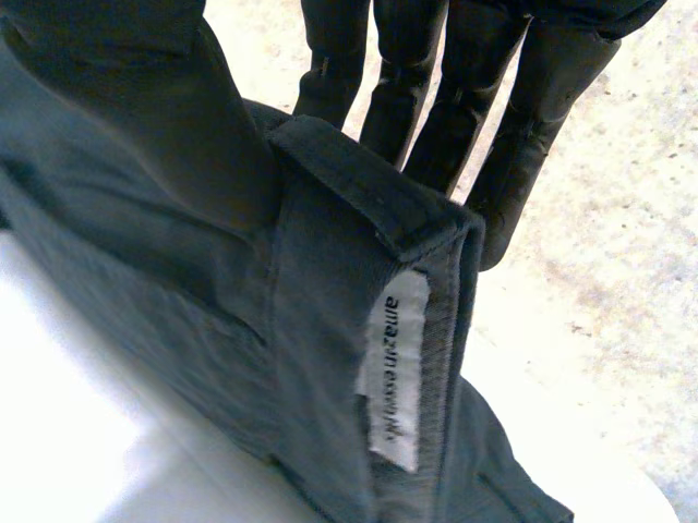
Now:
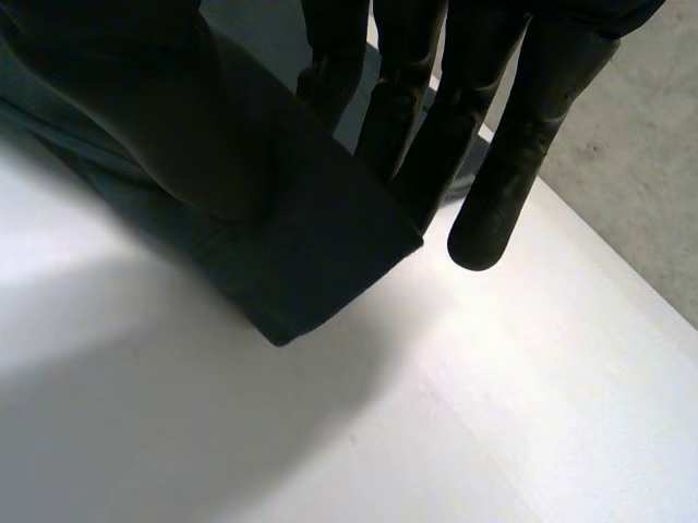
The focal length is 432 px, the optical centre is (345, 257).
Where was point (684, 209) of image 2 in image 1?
[534, 306]
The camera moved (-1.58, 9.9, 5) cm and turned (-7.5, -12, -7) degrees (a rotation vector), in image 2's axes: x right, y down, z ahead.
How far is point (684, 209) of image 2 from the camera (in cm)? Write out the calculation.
Match in image 1: (534, 306)
Lens distortion: small
With the camera's turn undone = (534, 306) rotated by (7.5, 12, 7) degrees = (647, 283)
Parallax in y = 283 - 209 = 74 px
Pixels from centre = 283 - 257 = 26 px
Depth = (focal length * move down - pixels from centre * move ahead) / parallax = (432 * 9.9 - 26 * 5) / 74 = (4276.8 - 130) / 74 = 4146.8 / 74 = 56.0 cm
